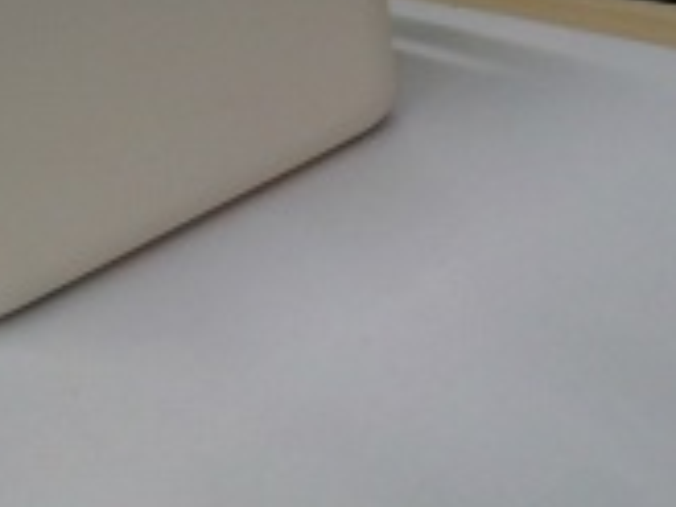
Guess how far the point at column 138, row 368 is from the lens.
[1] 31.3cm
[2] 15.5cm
[1] 31.3cm
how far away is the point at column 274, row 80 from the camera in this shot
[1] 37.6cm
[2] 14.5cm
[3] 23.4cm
[1] 37.6cm
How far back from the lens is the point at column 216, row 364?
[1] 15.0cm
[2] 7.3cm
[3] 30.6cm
[3] 30.6cm
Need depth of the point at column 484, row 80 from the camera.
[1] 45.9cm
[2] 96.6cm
[1] 45.9cm
